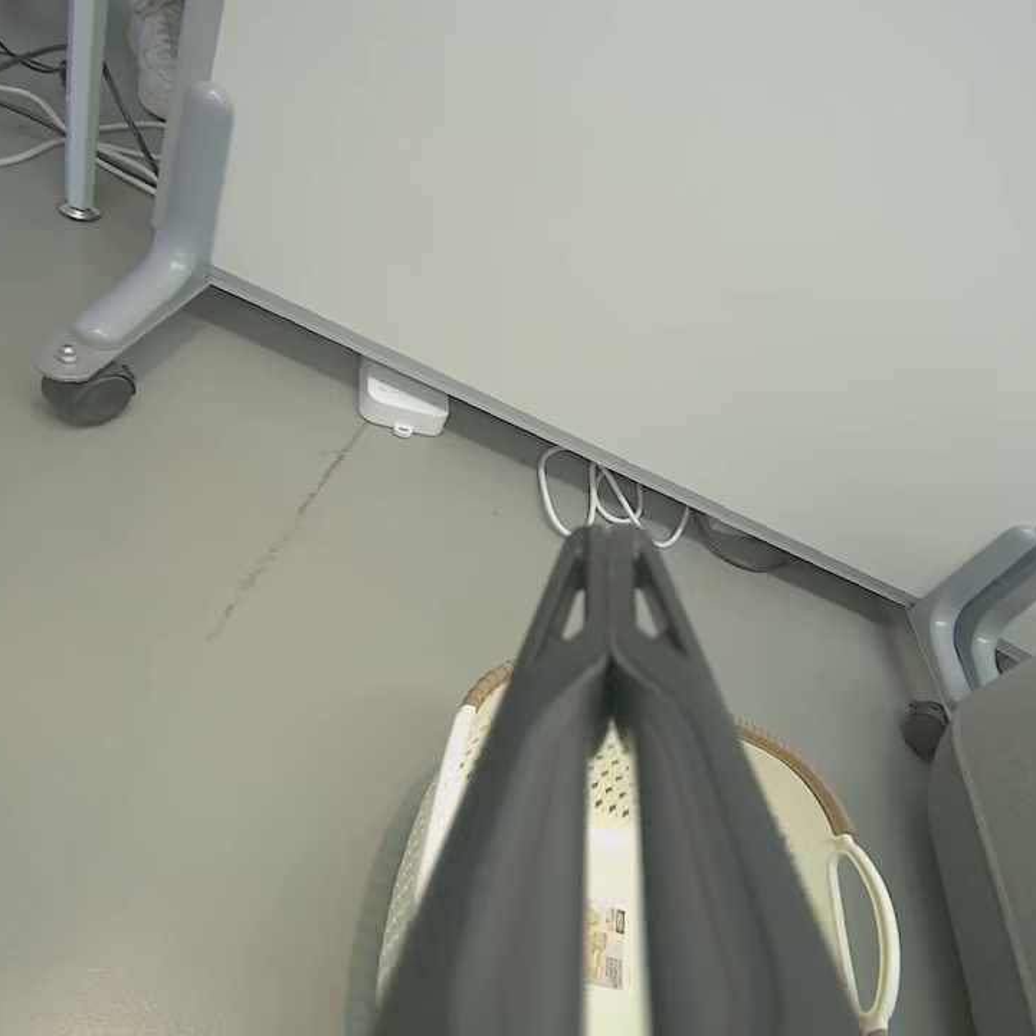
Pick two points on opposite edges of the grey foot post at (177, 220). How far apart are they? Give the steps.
True size ≈ 25.3 cm
Edges: (87, 382), (233, 122)
Size in pixels = √((233 - 87)² + (382 - 122)²) = 298 px
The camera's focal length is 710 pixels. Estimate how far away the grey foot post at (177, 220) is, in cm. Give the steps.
Depth = focal length · true size / size in pixels = 710 · 25.3 / 298 = 60.3 cm
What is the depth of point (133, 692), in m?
0.469
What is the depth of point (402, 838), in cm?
49.2
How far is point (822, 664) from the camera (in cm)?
86.2
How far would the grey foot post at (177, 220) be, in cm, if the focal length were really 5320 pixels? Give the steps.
Depth = focal length · true size / size in pixels = 5320 · 25.3 / 298 = 451.7 cm
